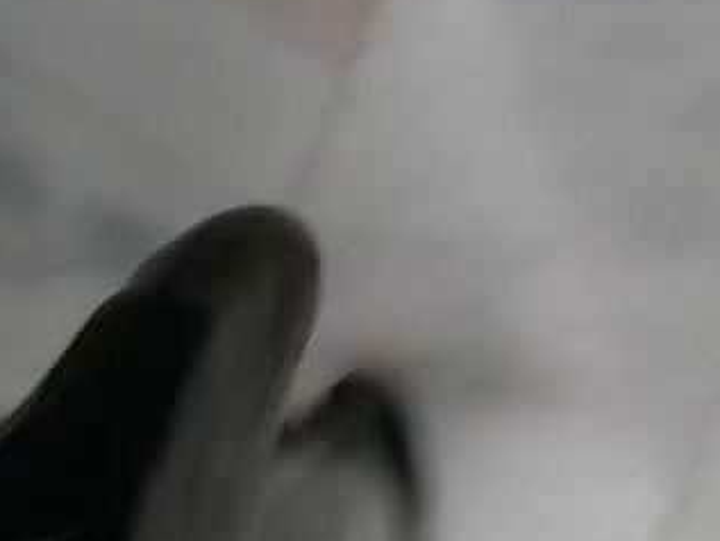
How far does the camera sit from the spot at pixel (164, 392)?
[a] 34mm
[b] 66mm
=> b
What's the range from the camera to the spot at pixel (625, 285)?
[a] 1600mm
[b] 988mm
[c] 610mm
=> c
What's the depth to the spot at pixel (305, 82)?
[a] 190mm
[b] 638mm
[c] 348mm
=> b
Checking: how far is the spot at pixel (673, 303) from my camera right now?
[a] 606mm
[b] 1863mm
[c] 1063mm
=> a
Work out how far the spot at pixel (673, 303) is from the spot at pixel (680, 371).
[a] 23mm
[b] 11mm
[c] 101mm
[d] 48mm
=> d
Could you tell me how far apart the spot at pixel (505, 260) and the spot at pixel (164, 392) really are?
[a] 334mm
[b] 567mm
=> b
